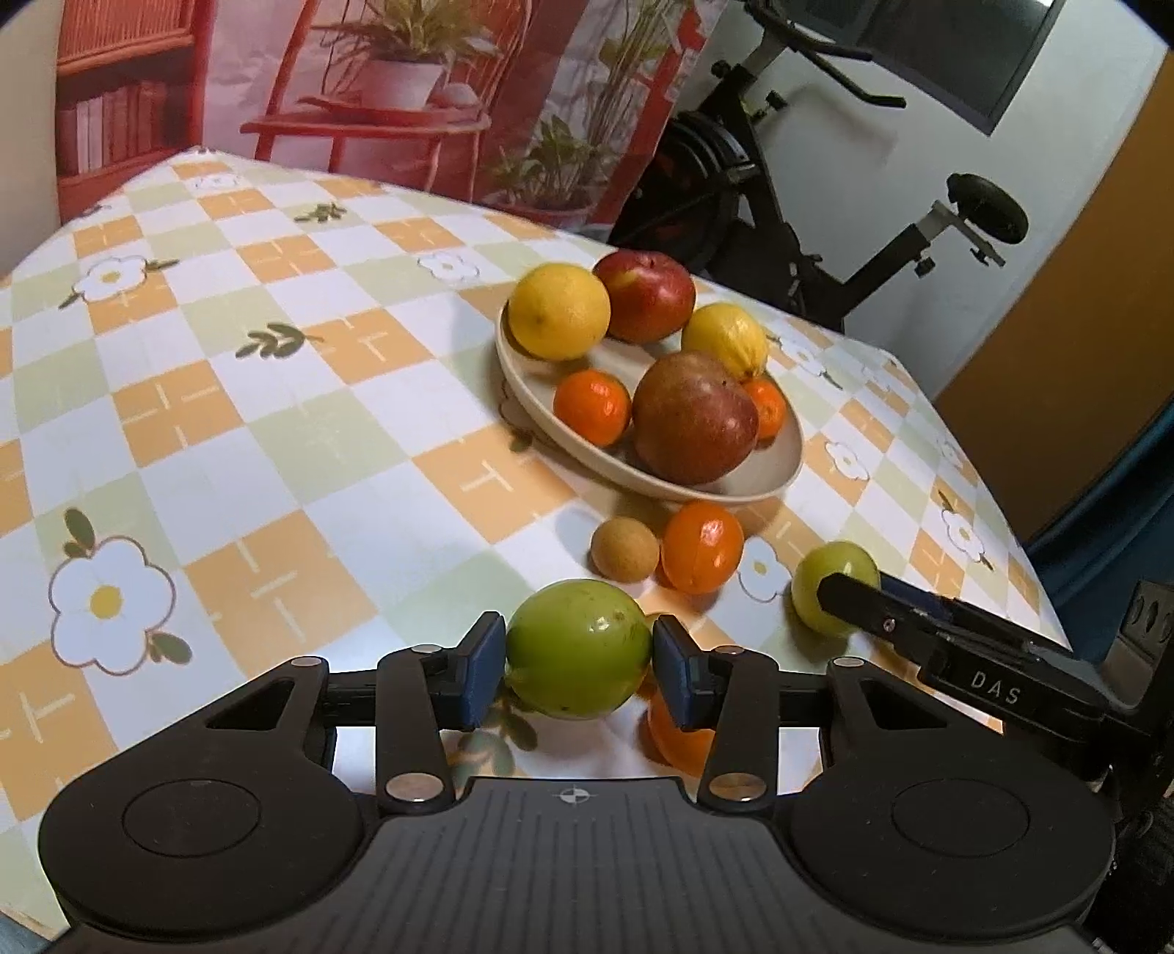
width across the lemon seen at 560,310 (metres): 0.056
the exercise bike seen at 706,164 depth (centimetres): 114.1
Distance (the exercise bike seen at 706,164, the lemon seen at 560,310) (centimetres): 117.3
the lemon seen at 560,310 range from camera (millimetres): 275
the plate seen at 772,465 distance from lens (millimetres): 309
